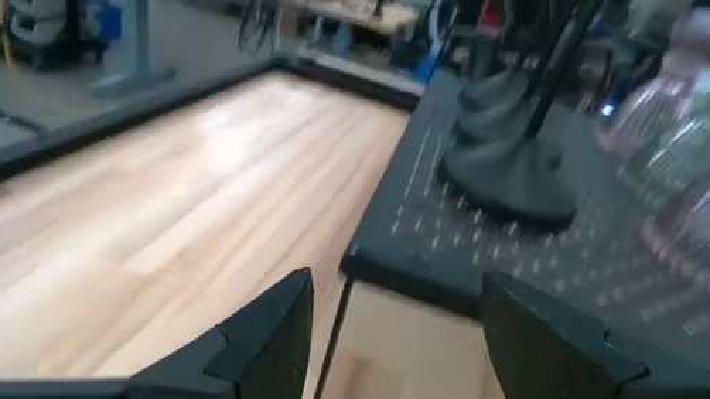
- What advance is still needed to bring the fingertips level with the black holder at x=501, y=171 in cm? A rough figure will do. Return JSON.
- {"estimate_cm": 13}
- How far left/right must the TCP travel to sit in line with the black holder at x=501, y=171 in cm? A rough figure will do. Return JSON. Count left as positive.
- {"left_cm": -6}
- Does the ray from the fingers go within 4cm of the black perforated tray at x=426, y=245? Return JSON.
- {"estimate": true}
